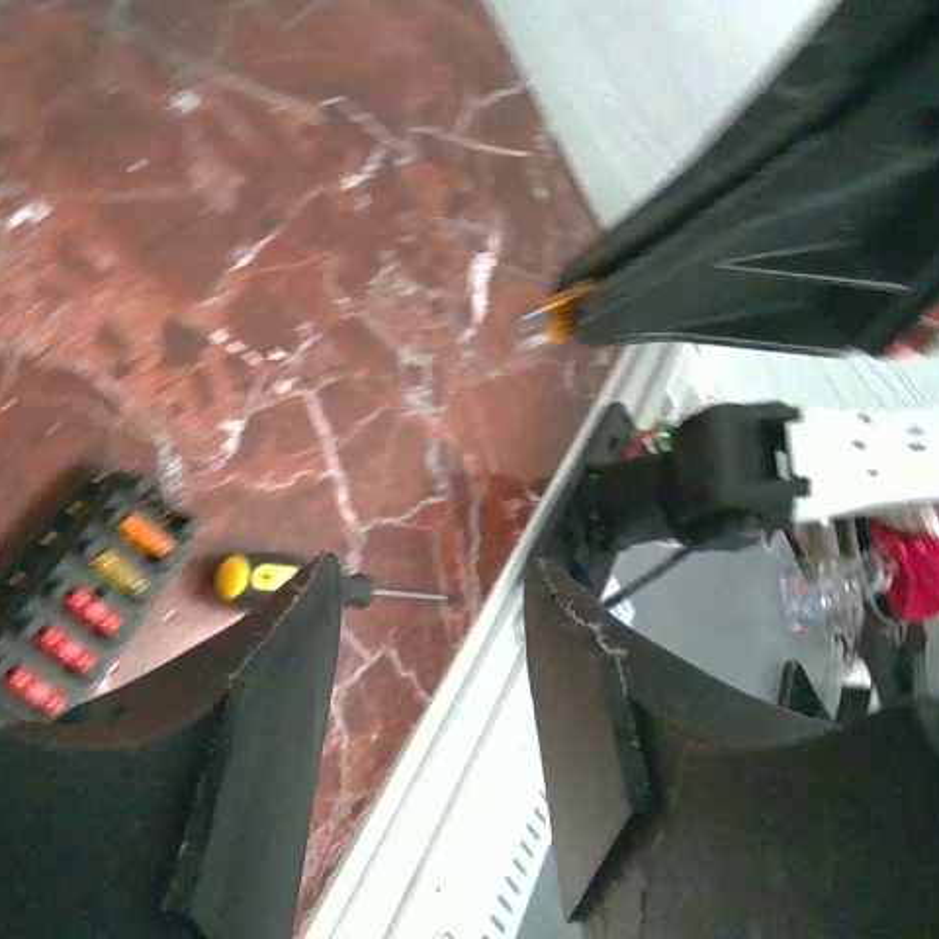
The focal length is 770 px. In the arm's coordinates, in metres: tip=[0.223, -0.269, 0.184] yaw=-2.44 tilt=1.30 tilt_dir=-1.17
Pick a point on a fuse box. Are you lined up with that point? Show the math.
Fuse box: at (55, 617)
Going straight down, the gripper lands at: (66, 618)
Gap right in the image ≈ -0.002 m
Gap up in the image ≈ 0.001 m
Image right, in the arm's axes = (cos(yaw), sin(yaw)) = (cos(-2.44), sin(-2.44)) = (-0.764, -0.645)
Image up, in the arm's axes = (-sin(yaw), cos(yaw)) = (0.645, -0.764)
Move = gap right × image right + gap up × image up = -0.002 × (-0.764, -0.645) + 0.001 × (0.645, -0.764) = (0.002, 0.001) m
New position = tip + move = (0.223, -0.269) + (0.002, 0.001) = (0.225, -0.268) m
Distance to move = √(0.002² + 0.001²) = 0.002 m
Lined up (within 0.02 m)? 0.002 < 0.02, so yes
